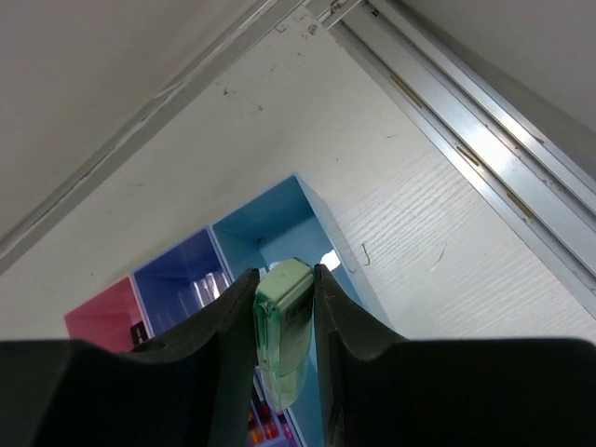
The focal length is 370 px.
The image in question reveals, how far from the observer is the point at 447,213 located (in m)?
0.278

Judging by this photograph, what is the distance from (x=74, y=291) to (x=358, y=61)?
369 millimetres

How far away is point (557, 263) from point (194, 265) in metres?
0.271

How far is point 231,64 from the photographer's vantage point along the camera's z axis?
37.1cm

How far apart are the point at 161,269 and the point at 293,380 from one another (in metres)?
0.176

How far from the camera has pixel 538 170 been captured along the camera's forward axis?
274 millimetres

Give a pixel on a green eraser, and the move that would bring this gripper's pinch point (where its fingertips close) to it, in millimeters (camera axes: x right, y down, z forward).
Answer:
(283, 340), offset (0, 20, -23)

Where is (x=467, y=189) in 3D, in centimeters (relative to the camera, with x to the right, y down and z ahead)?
(12.6, -2.8, 27.6)

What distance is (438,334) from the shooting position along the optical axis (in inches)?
10.45

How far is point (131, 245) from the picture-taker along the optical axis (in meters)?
0.370

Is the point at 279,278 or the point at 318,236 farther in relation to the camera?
the point at 318,236

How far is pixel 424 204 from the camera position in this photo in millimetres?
284

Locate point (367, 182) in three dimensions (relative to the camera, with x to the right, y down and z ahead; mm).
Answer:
(55, -36, 302)

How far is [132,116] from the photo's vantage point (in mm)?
411

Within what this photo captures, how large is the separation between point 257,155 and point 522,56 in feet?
0.736

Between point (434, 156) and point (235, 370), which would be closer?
point (235, 370)

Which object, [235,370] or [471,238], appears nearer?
[235,370]

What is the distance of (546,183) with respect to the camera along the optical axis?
0.270 m

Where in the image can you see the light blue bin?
[279, 219]
